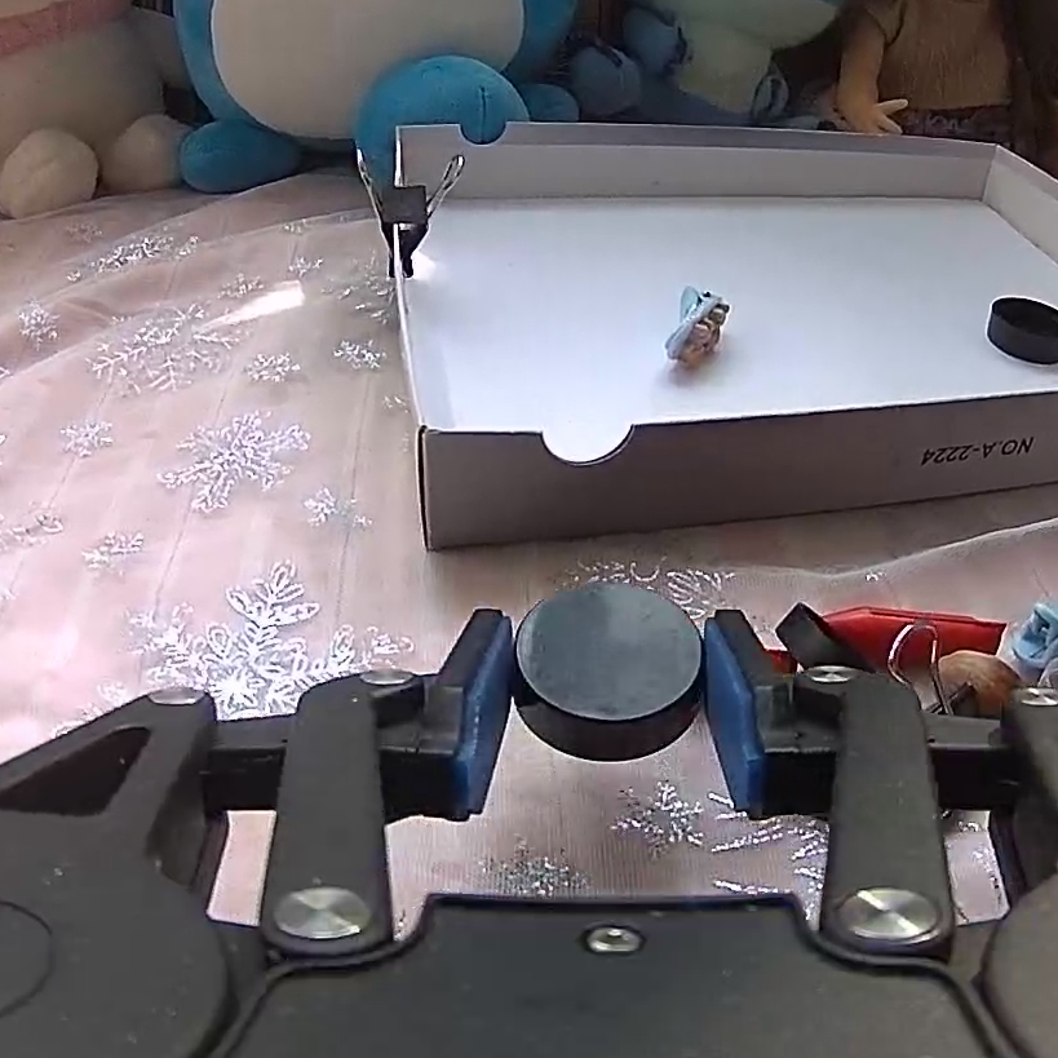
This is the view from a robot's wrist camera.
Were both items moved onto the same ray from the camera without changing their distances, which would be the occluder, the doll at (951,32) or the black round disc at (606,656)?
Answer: the black round disc
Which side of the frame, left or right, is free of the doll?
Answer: left
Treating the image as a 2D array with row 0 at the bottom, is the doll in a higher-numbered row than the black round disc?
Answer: yes
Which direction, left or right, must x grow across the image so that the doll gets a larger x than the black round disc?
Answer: right
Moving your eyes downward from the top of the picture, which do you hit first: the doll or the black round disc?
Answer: the doll
